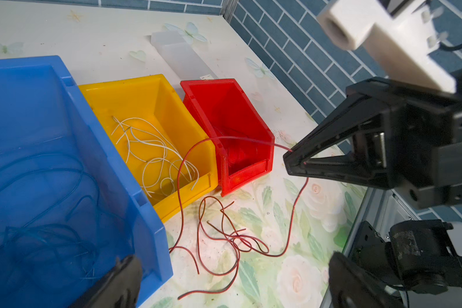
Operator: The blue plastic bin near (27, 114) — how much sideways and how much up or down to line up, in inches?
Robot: 9 inches left, then 1 inch up
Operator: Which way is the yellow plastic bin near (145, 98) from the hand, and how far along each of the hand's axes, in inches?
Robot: 5 inches left, then 0 inches up, then 9 inches forward
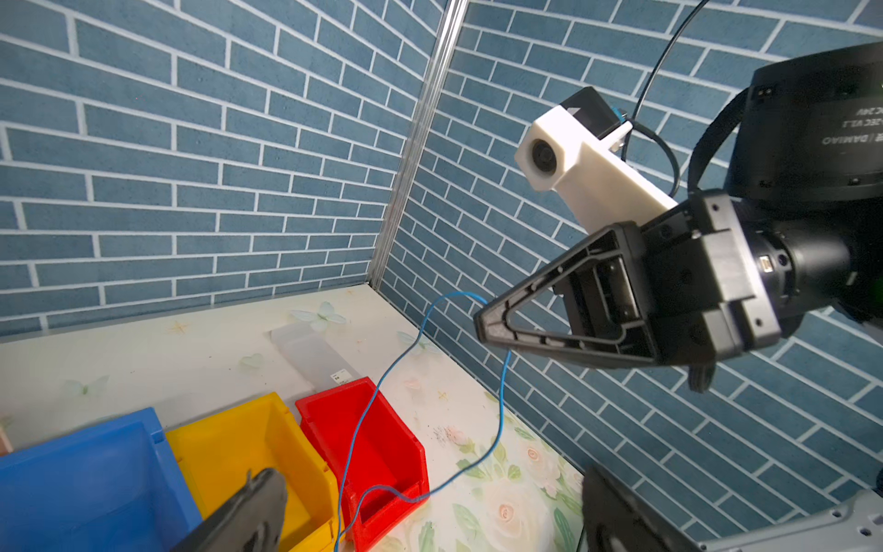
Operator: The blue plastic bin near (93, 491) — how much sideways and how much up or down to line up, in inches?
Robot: 12 inches left, then 7 inches down
